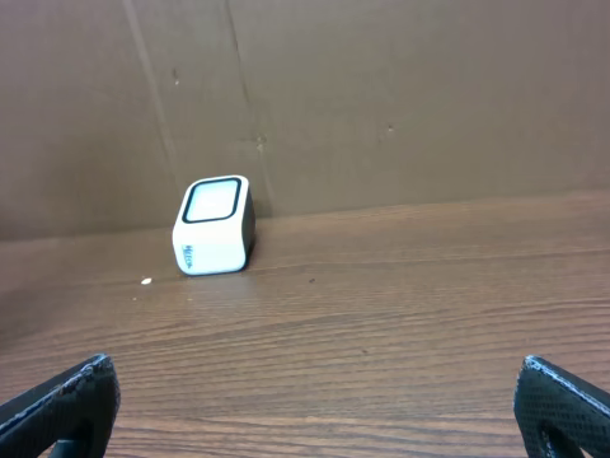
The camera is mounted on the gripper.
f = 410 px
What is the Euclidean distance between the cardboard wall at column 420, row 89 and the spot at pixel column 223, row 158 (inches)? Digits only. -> 12.0
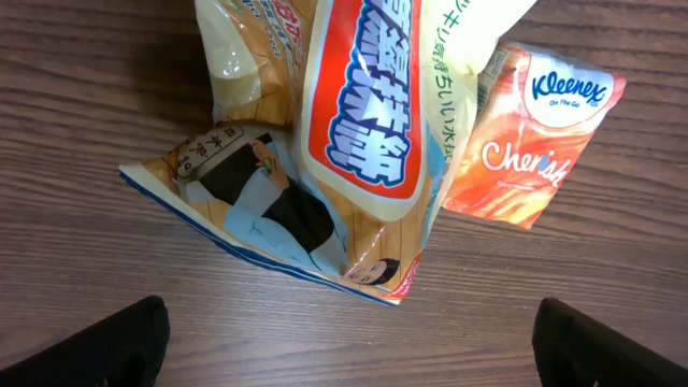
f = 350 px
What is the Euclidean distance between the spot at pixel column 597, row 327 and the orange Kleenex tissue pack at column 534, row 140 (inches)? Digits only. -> 3.4
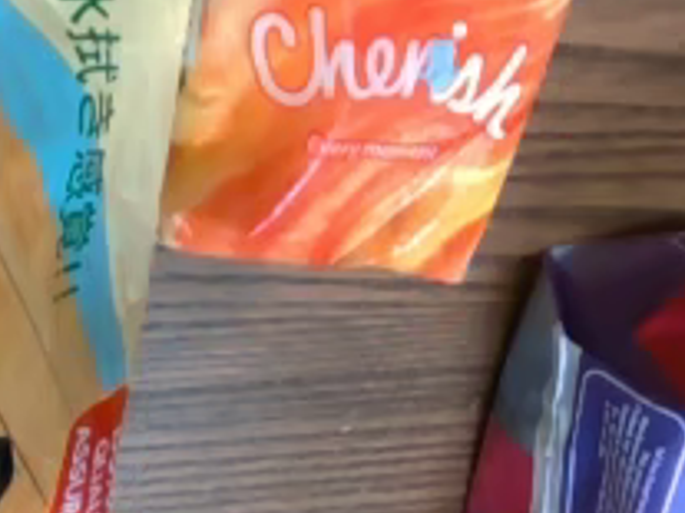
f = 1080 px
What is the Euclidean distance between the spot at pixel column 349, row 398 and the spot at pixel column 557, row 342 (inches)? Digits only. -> 1.7
